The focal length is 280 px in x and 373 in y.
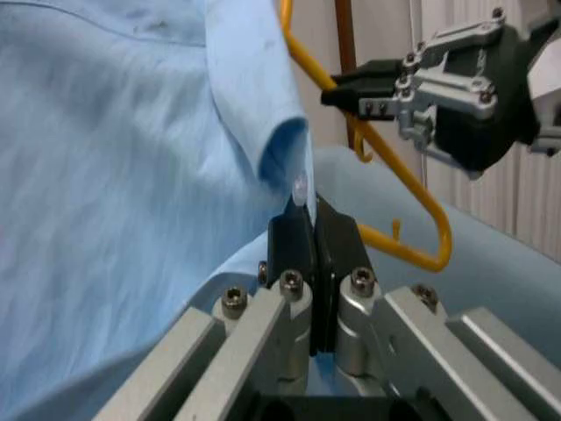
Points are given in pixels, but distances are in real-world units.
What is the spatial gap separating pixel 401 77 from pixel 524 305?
1.165 feet

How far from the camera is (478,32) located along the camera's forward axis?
0.627 ft

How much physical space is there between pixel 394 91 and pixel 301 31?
29.76 inches

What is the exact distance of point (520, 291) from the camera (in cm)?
39.6

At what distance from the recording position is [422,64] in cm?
21.5

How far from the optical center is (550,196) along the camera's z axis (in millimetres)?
708

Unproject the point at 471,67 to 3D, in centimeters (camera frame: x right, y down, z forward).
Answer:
(12.8, -7.2, 18.7)

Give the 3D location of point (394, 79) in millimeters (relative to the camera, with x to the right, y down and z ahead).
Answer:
(91, -77, 220)

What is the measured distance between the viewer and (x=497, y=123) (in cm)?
16.6

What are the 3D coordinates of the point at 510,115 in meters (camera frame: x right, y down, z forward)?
(0.137, -0.043, 0.166)

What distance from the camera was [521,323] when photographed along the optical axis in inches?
15.84

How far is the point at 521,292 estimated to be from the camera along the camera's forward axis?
1.293 feet

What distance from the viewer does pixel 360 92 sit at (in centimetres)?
22.2

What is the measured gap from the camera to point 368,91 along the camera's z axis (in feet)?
0.719

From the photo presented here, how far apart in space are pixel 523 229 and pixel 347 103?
2.622ft
